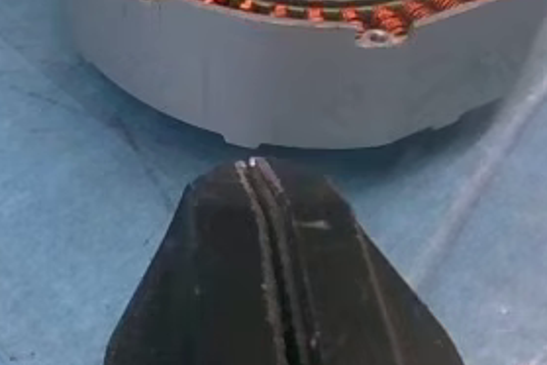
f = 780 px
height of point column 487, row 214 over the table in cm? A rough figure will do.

0 centimeters

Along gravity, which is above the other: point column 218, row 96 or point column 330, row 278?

point column 330, row 278

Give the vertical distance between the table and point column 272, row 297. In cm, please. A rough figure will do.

4 centimeters

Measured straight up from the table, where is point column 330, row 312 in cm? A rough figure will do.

4 centimeters

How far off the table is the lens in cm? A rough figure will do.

10 centimeters

